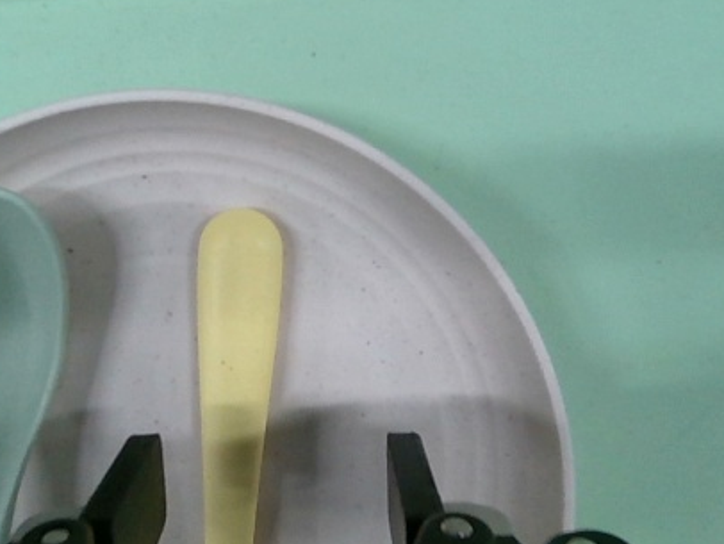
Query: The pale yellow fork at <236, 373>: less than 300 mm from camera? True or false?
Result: True
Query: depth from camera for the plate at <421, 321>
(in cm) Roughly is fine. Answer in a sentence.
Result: The estimated depth of the plate at <421, 321> from the camera is 19 cm.
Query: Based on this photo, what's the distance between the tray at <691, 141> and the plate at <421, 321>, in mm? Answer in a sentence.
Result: The straight-line distance between the tray at <691, 141> and the plate at <421, 321> is 88 mm.
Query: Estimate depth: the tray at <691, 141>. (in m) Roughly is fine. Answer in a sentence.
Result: From the lens, the tray at <691, 141> is about 0.19 m away.
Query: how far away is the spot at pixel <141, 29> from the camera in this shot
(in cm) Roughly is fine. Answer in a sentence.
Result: The depth of the spot at pixel <141, 29> is 18 cm.
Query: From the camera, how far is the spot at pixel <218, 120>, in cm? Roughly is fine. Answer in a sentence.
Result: In this image, the depth of the spot at pixel <218, 120> is roughly 17 cm.
